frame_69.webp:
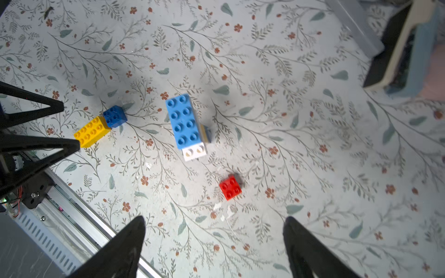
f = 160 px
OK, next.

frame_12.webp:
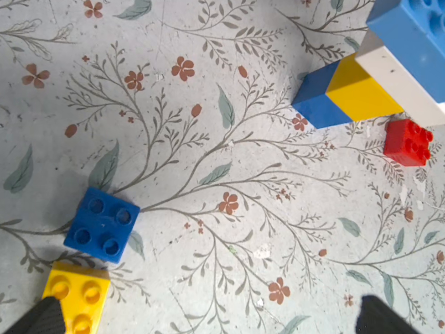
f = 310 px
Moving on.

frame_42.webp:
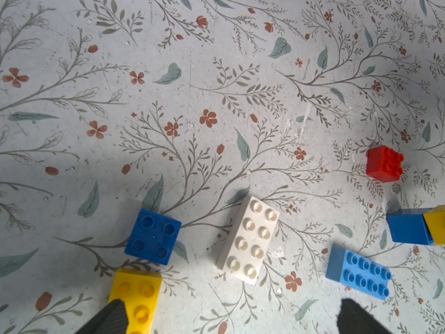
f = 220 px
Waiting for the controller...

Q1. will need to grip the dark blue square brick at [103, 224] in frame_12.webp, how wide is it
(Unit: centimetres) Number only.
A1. 3.1

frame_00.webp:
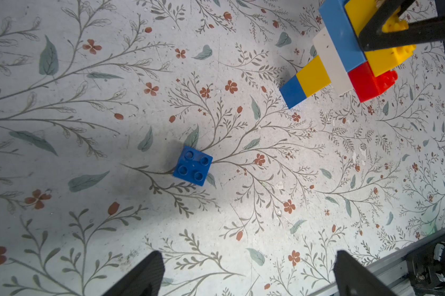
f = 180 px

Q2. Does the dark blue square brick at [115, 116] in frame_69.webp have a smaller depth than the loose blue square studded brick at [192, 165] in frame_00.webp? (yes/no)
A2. no

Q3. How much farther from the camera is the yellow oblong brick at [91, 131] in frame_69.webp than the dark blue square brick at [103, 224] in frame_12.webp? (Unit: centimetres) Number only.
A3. 14.3

